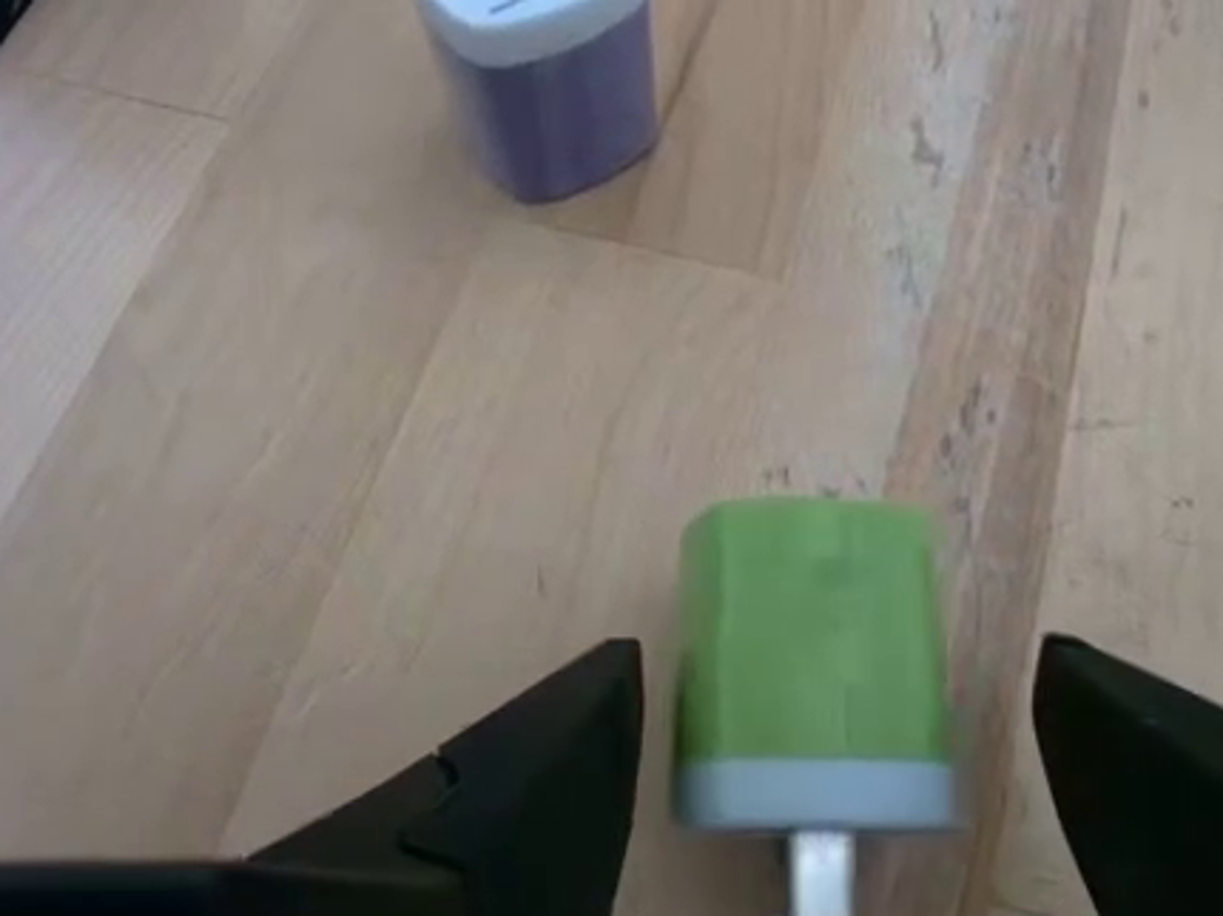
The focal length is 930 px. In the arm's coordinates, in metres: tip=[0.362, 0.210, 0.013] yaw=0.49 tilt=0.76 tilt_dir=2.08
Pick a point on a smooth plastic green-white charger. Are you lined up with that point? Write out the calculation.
Smooth plastic green-white charger: pixel (812, 675)
Spot straight below the gripper: (835, 672)
Gap right in the picture ≈ -0.004 m
Gap up in the picture ≈ -0.003 m
Picture right, in the arm's axes = (cos(yaw), sin(yaw)) = (cos(0.49), sin(0.49)) = (0.882, 0.471)
Picture up, in the arm's axes = (-sin(yaw), cos(yaw)) = (-0.471, 0.882)
Move = gap right · picture right + gap up · picture up = -0.004 · (0.882, 0.471) + (-0.003) · (-0.471, 0.882) = (-0.002, -0.005) m
New position = tip + move = (0.362, 0.210) + (-0.002, -0.005) = (0.360, 0.205) m
Length of the move = √((-0.002)² + (-0.005)²) = 0.005 m
Lined up (within 0.02 m)? 0.005 < 0.02, so yes
